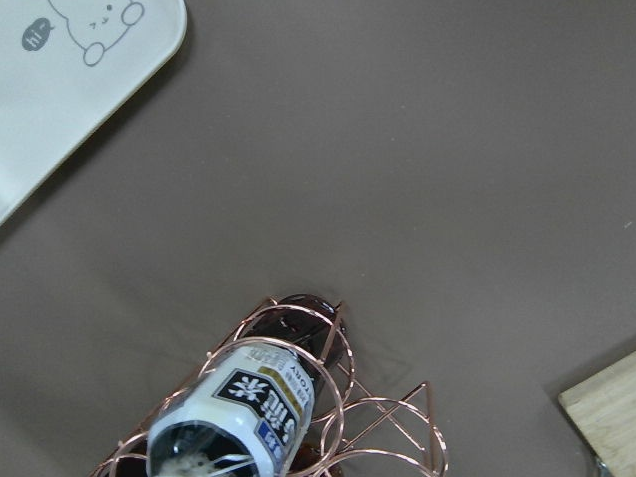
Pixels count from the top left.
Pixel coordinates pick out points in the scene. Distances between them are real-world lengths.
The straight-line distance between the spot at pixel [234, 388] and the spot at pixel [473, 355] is 22.1 centimeters.
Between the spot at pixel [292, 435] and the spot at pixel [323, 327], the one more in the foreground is the spot at pixel [292, 435].
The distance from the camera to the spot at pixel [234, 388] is 21.8 centimeters.
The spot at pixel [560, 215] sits 33.3 centimeters from the camera.
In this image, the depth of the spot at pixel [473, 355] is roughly 36.6 centimeters.
